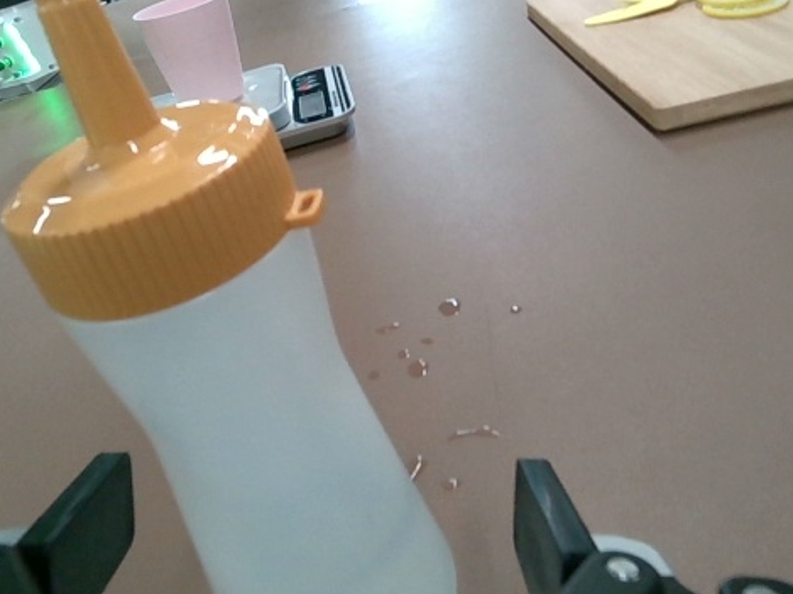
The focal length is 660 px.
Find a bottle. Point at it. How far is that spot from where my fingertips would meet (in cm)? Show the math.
Where the fingertips would meet: at (329, 473), depth ≈ 16.4 cm
Bottle: at (234, 386), depth ≈ 12.2 cm
Ahead = object depth - fingertip depth = 12.2 - 16.4 = -4.2 cm
Right of the fingertips ≈ -1.5 cm
Down from the fingertips ≈ -3.1 cm
Total distance = sqrt(ahead^2 + right^2 + down^2) = sqrt((-4.2)^2 + (-1.5)^2 + (-3.1)^2) = 5.4 cm
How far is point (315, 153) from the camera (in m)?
0.515
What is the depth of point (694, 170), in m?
0.367
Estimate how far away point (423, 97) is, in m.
0.560
